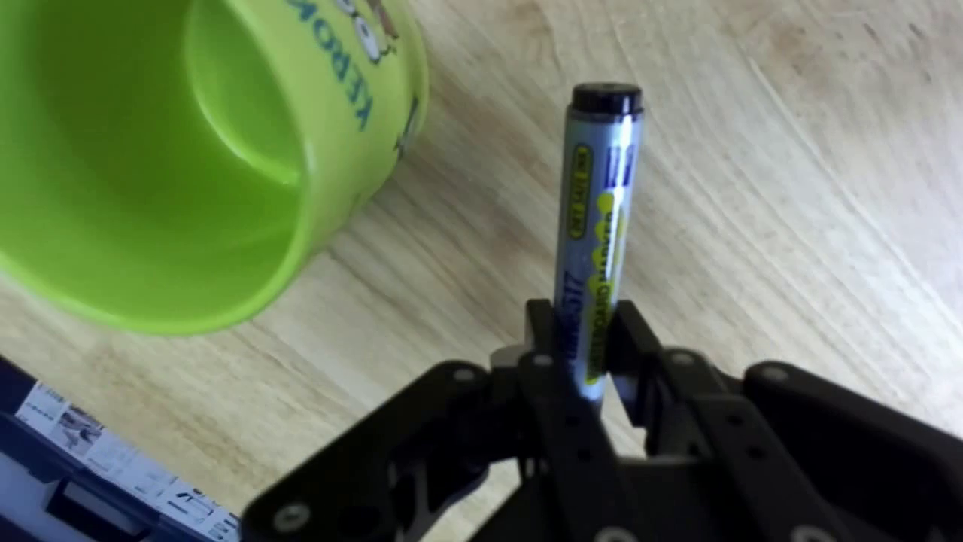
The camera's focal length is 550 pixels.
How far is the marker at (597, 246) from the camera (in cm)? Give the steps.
Actual size ≈ 1.8 cm
Edge pixels: (557, 244), (624, 248)
Apparent size = √((624 − 557)² + (248 − 244)²) = 67 px
Depth = focal length × actual size / apparent size = 550 × 1.8 / 67 = 14.8 cm
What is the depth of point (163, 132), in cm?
16.6
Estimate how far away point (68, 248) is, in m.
0.12
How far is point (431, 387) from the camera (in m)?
0.12
